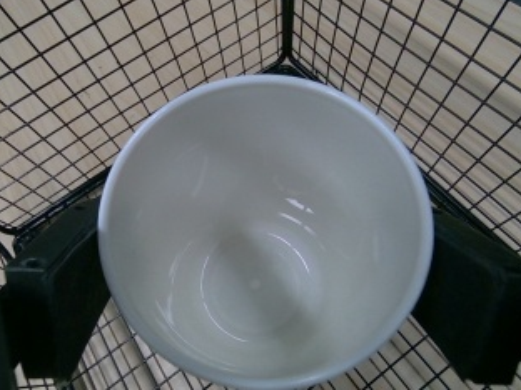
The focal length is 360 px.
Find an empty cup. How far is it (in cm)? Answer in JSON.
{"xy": [263, 232], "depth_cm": 11.3}
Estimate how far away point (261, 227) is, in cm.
11.3
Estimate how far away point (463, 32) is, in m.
0.23
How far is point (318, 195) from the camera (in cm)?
9.5
